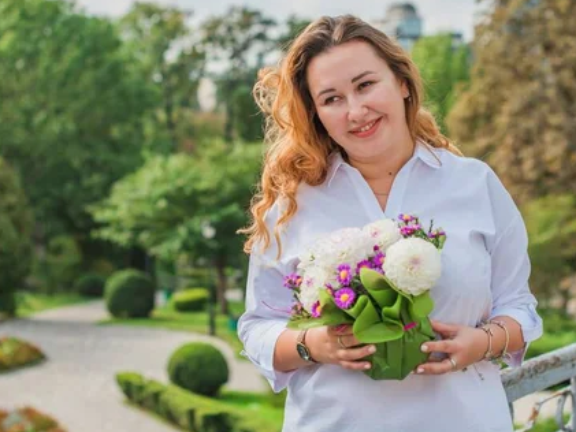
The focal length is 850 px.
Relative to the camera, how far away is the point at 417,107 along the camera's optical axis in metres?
2.19

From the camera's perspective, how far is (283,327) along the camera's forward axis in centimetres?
201

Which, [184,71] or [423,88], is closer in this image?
[423,88]

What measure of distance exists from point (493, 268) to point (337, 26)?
2.27ft

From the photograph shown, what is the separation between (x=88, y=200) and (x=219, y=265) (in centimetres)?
869

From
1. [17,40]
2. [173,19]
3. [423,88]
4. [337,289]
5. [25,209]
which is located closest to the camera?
[337,289]

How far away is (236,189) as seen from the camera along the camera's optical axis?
22895mm

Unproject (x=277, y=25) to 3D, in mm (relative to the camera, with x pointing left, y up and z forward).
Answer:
(455, 7920, 35316)

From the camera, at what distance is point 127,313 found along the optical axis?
76.8 ft

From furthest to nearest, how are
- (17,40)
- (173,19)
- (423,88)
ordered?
(173,19) → (17,40) → (423,88)

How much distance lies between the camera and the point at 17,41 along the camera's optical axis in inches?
1110

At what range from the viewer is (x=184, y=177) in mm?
22649

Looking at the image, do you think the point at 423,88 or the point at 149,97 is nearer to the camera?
the point at 423,88

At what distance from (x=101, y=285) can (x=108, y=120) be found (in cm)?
627

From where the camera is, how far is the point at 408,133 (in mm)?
2148

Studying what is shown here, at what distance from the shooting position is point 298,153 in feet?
7.05

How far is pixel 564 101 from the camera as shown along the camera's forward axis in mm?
18677

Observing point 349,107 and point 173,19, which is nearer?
point 349,107

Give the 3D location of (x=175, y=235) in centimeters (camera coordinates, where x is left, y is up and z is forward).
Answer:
(295, -52, 2234)

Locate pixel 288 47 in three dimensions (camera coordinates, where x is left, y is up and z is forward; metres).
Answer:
(0.00, 0.45, 2.26)

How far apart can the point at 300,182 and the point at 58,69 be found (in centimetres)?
2853

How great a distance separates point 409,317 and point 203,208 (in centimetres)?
2087

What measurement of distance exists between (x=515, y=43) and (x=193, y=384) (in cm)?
1097
